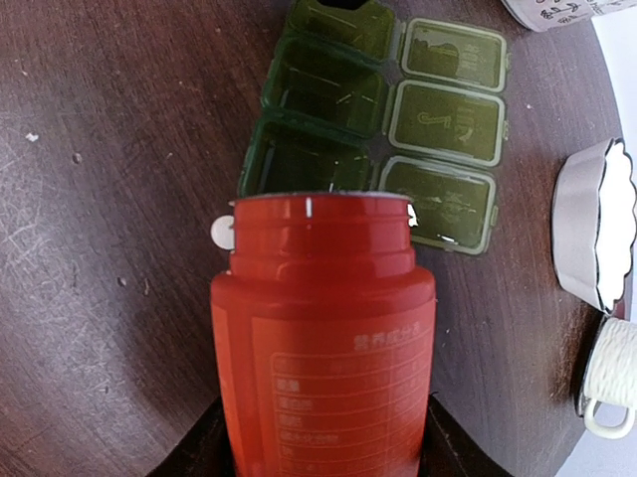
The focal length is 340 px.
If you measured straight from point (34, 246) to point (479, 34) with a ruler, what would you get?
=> around 174 millimetres
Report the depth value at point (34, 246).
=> around 82 millimetres
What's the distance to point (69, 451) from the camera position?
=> around 86 millimetres
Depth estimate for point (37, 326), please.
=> around 83 millimetres
